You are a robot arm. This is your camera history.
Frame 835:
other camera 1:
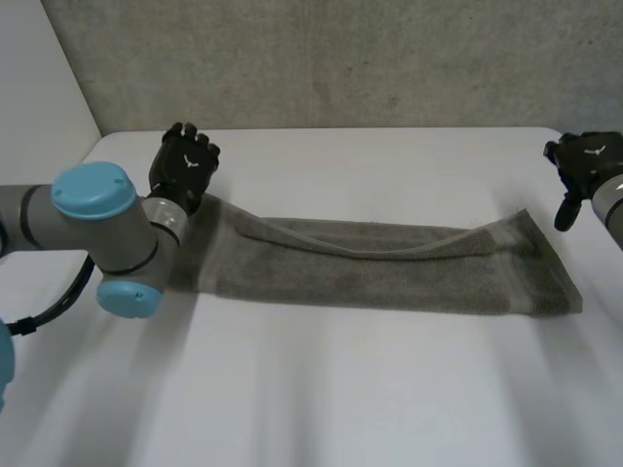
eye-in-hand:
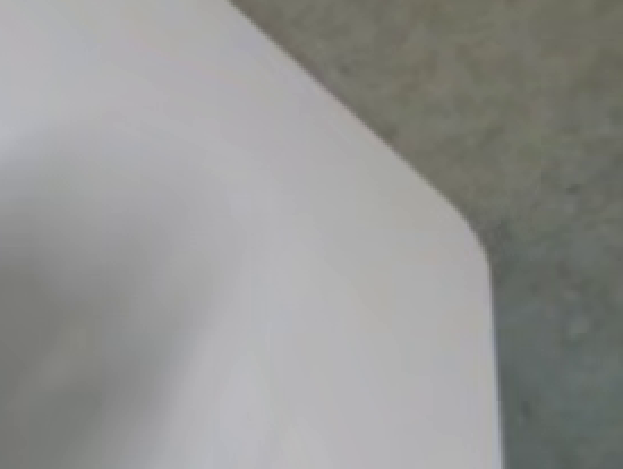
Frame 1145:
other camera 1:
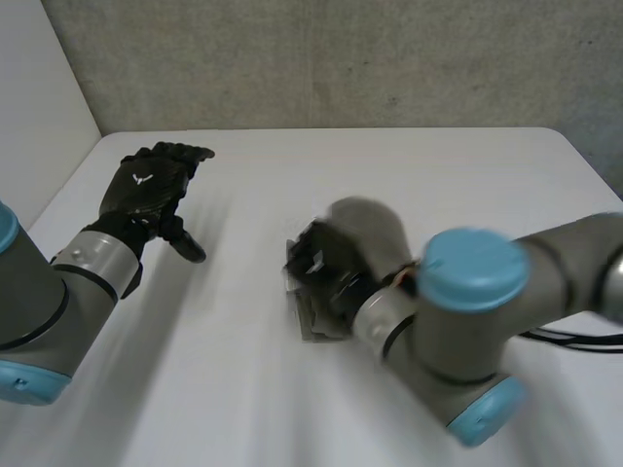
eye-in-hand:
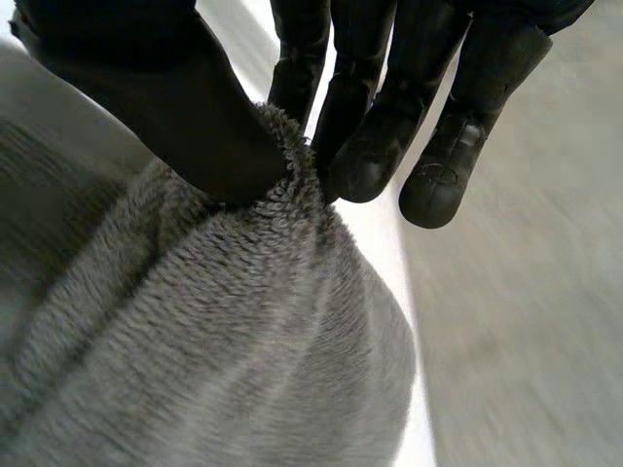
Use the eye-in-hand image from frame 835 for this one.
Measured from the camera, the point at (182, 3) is 55.5 centimetres away.
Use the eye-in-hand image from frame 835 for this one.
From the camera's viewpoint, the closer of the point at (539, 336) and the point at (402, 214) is the point at (402, 214).
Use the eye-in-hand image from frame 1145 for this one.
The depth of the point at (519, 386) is 54.7 centimetres.
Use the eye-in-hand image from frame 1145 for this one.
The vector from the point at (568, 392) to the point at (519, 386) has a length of 5.9 centimetres.
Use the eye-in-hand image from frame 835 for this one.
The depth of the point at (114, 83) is 46.7 centimetres.
